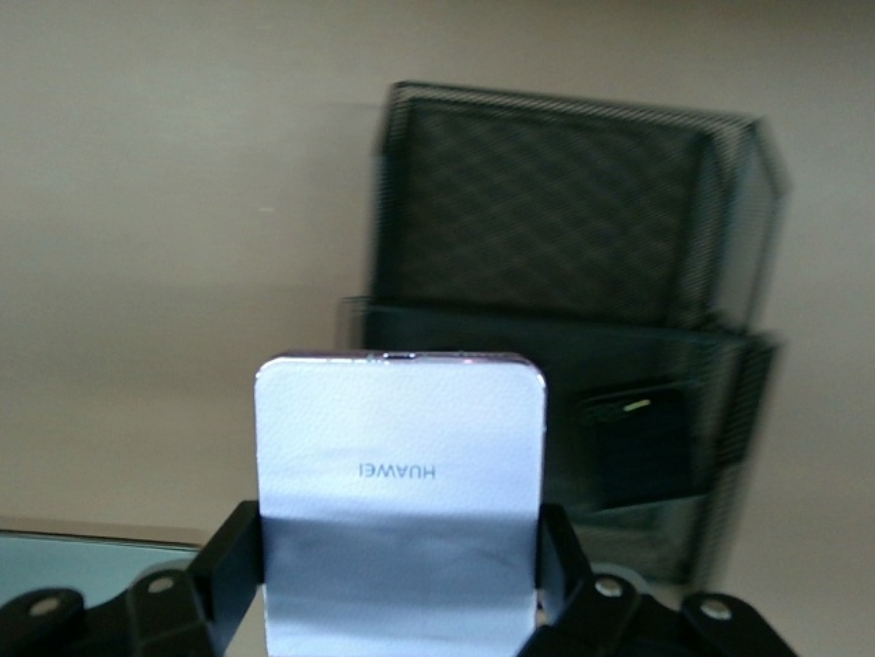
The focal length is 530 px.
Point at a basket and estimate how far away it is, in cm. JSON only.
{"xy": [547, 205], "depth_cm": 42.9}
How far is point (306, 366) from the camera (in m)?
0.148
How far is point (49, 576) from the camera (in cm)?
52.3
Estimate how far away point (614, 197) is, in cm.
42.7
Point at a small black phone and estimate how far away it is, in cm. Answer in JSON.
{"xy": [635, 445], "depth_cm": 33.9}
